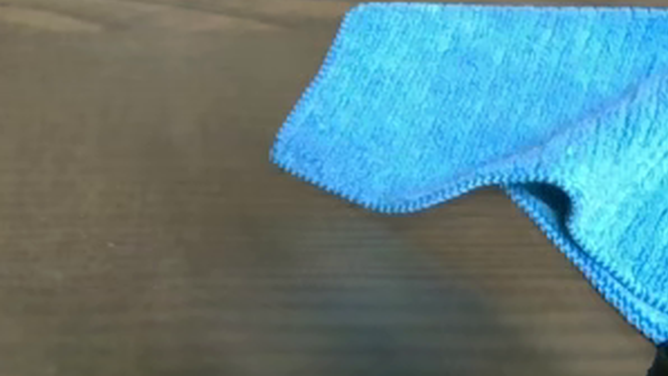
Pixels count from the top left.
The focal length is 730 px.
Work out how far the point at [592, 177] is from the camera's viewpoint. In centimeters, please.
From where the picture was taken, the point at [592, 177] is about 25.9 centimeters away.

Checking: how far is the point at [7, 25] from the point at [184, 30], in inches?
The segment joining the point at [7, 25] and the point at [184, 30] has a length of 2.9 inches.

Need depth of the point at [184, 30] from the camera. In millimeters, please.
The point at [184, 30] has a depth from the camera of 302 millimeters.

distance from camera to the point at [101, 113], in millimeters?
The estimated depth of the point at [101, 113] from the camera is 272 millimeters.

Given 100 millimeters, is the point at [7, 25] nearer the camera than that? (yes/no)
No

